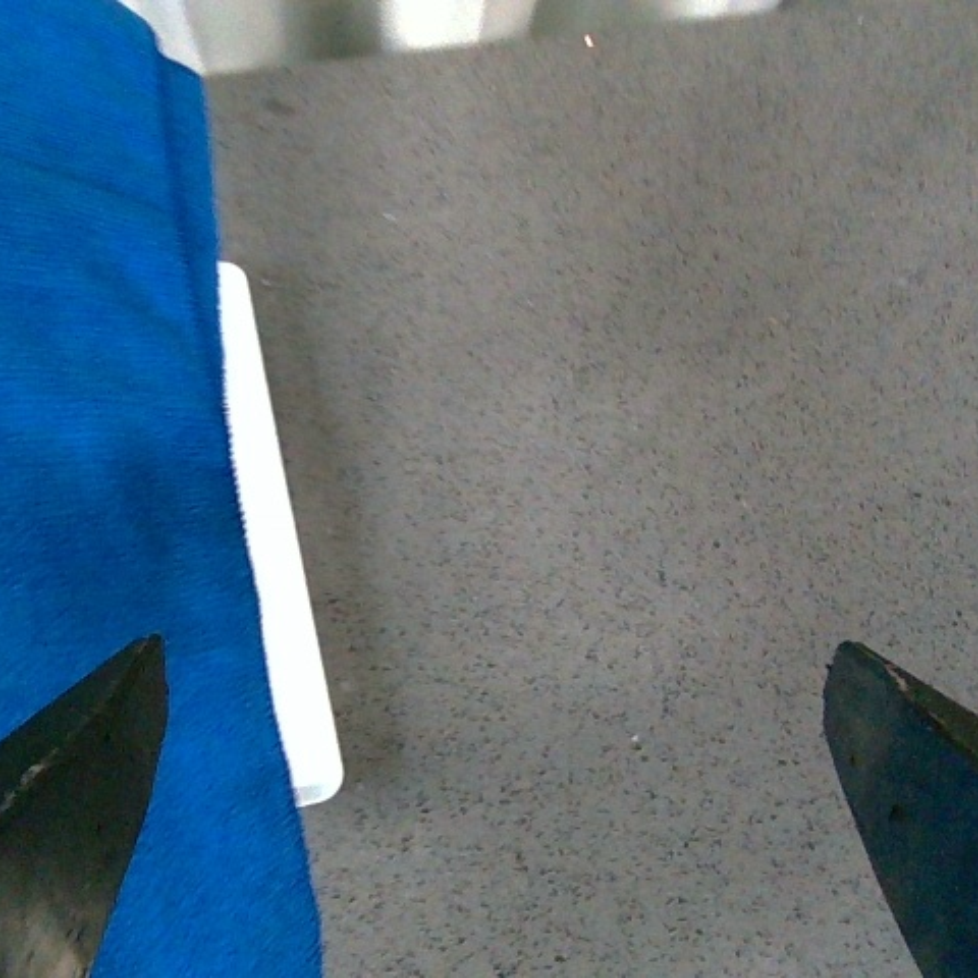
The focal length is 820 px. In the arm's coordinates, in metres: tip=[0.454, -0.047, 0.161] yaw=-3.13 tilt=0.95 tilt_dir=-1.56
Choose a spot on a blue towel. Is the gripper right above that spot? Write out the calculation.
Blue towel: pixel (25, 487)
Where the gripper would land: (423, 805)
Offset right in the picture ≈ -0.102 m
Offset up in the picture ≈ 0.058 m
Picture right, in the arm's axes = (cos(yaw), sin(yaw)) = (cos(-3.13), sin(-3.13)) = (-1.000, -0.012)
Picture up, in the arm's axes = (-sin(yaw), cos(yaw)) = (0.012, -1.000)
Move = offset right × picture right + offset up × picture up = -0.102 × (-1.000, -0.012) + 0.058 × (0.012, -1.000) = (0.103, -0.057) m
Goal = tip + move = (0.454, -0.047) + (0.103, -0.057) = (0.557, -0.104) m
Length of the move = √(0.103² + (-0.057)²) = 0.118 m
Lined up (within 0.02 m)? 0.118 ≥ 0.02, so no
